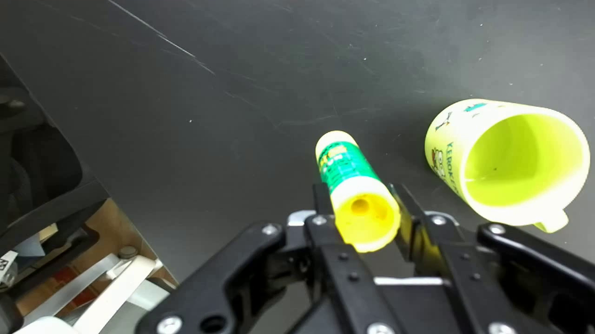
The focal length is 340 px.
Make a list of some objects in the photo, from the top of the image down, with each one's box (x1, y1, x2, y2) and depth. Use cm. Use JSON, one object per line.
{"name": "black office chair", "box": [0, 63, 108, 334], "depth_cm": 65.1}
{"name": "yellow cup", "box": [425, 99, 590, 232], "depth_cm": 31.0}

